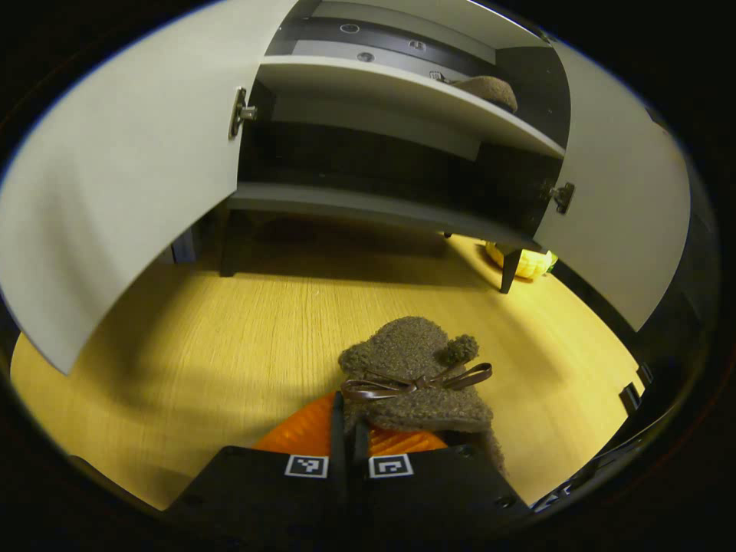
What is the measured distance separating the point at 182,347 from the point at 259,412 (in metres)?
0.112

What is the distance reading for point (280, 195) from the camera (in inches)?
10.23

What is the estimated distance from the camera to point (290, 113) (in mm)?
402

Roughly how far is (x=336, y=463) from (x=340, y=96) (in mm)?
536

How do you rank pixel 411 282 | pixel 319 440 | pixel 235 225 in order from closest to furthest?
1. pixel 319 440
2. pixel 235 225
3. pixel 411 282

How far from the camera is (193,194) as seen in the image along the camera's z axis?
139mm

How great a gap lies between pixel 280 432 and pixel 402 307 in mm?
253

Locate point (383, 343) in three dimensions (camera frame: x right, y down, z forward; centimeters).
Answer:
(1.1, 5.1, 15.8)

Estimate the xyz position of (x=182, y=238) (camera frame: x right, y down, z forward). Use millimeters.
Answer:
(-274, -66, 286)

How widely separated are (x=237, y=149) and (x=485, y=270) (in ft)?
1.655

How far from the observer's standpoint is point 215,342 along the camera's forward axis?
0.206 meters

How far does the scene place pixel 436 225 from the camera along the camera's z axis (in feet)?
0.971

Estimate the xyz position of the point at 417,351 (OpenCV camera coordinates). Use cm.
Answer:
(3.3, 5.6, 15.1)

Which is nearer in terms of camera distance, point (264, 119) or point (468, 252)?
point (264, 119)

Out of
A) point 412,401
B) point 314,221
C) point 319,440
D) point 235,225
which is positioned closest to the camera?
point 319,440

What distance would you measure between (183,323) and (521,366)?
1.387ft

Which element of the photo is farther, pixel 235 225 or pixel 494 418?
pixel 235 225

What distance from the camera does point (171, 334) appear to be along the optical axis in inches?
7.60

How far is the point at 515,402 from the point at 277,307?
313 mm

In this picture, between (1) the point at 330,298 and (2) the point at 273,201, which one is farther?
(1) the point at 330,298

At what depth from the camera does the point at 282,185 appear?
300 mm

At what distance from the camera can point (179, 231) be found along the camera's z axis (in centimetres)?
12.7

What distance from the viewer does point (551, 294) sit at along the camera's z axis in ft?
1.540
